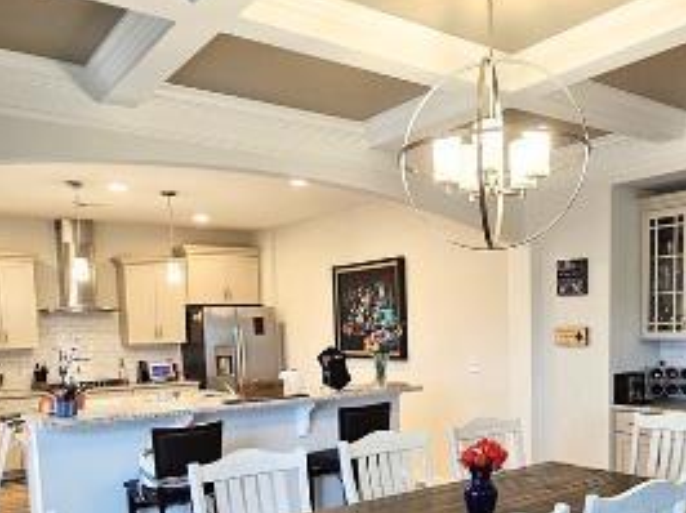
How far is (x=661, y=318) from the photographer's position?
14.9ft

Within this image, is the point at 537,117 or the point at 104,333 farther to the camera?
the point at 104,333

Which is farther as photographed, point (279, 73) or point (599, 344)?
point (599, 344)

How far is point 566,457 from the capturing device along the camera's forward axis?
4685 mm

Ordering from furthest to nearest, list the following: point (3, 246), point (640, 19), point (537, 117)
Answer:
1. point (3, 246)
2. point (537, 117)
3. point (640, 19)

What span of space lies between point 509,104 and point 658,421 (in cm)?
172

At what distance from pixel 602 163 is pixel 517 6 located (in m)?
2.02

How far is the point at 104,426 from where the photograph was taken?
3.77m

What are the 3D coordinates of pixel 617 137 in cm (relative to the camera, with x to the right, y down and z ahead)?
(173, -70, 451)

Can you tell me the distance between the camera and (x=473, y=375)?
5.66 meters

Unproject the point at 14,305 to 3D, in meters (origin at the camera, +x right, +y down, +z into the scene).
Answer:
(-3.05, 0.53, 6.97)

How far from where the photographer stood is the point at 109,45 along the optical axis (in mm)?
3179

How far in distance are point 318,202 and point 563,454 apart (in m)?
3.17

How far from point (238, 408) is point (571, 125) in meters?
2.49

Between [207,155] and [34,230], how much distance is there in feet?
13.8

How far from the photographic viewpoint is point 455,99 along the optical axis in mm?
3616

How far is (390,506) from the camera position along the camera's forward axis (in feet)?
8.67

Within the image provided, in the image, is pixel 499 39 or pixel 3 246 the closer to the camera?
pixel 499 39

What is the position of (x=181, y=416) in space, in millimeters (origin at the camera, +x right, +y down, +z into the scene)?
(-889, 915, 3941)

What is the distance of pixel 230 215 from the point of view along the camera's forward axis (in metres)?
7.26

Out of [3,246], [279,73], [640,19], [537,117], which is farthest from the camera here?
[3,246]

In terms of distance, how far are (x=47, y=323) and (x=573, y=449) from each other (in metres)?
5.37

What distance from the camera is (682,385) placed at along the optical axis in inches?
180
